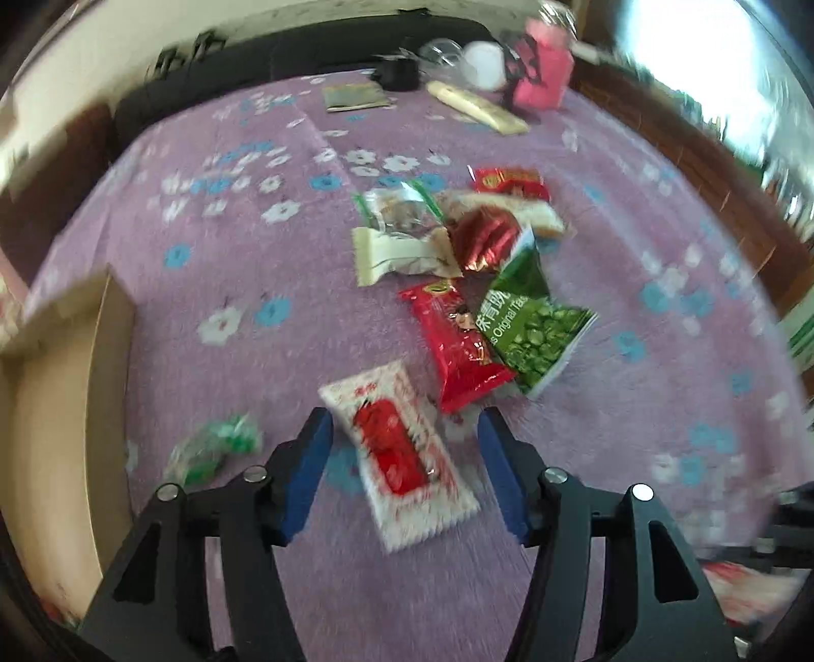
Does the white-and-red packet at (x=399, y=456) fit in 0.62 in of space side to side? Answer yes or no. Answer: no
what depth is the white-and-red packet at (x=399, y=456) at
In inches, please. Answer: 4.6
how far the red packet at (x=457, y=351) from the green-wrapped snack at (x=216, y=446)
In inches, please. Answer: 4.2
